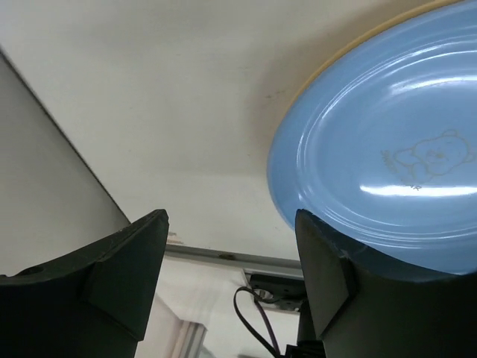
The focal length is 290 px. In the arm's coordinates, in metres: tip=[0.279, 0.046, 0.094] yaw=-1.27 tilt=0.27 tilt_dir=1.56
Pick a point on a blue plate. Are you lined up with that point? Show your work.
Blue plate: pixel (373, 152)
Going straight down, the gripper lands at: (262, 123)
Offset right in the image ≈ 0.075 m
Offset up in the image ≈ -0.002 m
Image right, in the arm's axes = (cos(yaw), sin(yaw)) = (cos(-1.27), sin(-1.27)) = (0.296, -0.955)
Image up, in the arm's axes = (-sin(yaw), cos(yaw)) = (0.955, 0.296)
Move = offset right * image right + offset up * image up = 0.075 * (0.296, -0.955) + (-0.002) * (0.955, 0.296) = (0.020, -0.072) m
Goal = tip + move = (0.279, 0.046) + (0.020, -0.072) = (0.299, -0.026) m
Distance to move = sqrt(0.020^2 + (-0.072)^2) = 0.075 m
Lined up (within 0.02 m)? 0.075 >= 0.02, so no
